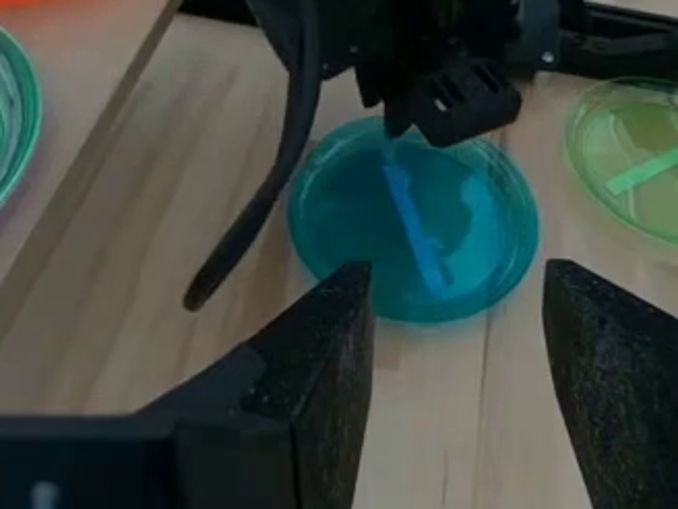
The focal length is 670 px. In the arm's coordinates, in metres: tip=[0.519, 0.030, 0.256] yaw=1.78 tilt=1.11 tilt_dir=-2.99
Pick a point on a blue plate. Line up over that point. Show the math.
Blue plate: pixel (410, 216)
Going straight down, the gripper lands: below the image
Gap right in the image: about 0.015 m
Gap up in the image: about 0.215 m
Image right, in the arm's axes = (cos(yaw), sin(yaw)) = (cos(1.78), sin(1.78)) = (-0.208, 0.978)
Image up, in the arm's axes = (-sin(yaw), cos(yaw)) = (-0.978, -0.208)
Move = gap right * image right + gap up * image up = 0.015 * (-0.208, 0.978) + 0.215 * (-0.978, -0.208) = (-0.213, -0.030) m
Goal = tip + move = (0.519, 0.030) + (-0.213, -0.030) = (0.306, 0.000) m
Distance to move = sqrt((-0.213)^2 + (-0.030)^2) = 0.215 m
Already lined up (within 0.02 m)? 0.215 >= 0.02, so no
